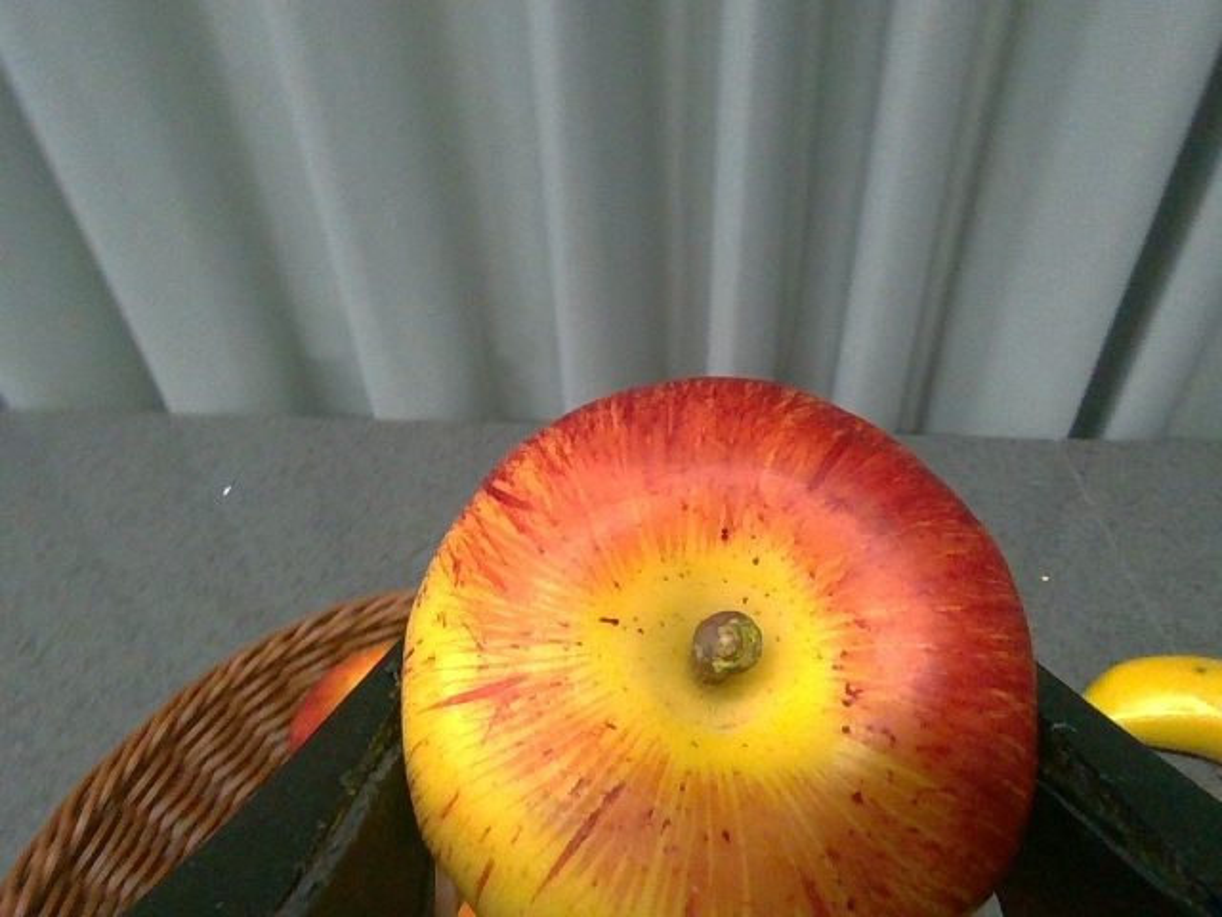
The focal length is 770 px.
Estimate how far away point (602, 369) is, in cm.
51.9
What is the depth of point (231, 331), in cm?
54.0
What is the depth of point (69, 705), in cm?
36.6
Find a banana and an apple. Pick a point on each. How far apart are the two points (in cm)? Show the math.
Banana: pixel (1165, 698), depth ~ 31.8 cm
Apple: pixel (718, 663), depth ~ 6.8 cm
Gap in the image plane ~ 23.8 cm
Depth gap = 31.8 - 6.8 = 25.0 cm
Total distance = sqrt(gap in the image plane**2 + depth gap**2) = sqrt(23.8**2 + 25.0**2) = 34.5 cm
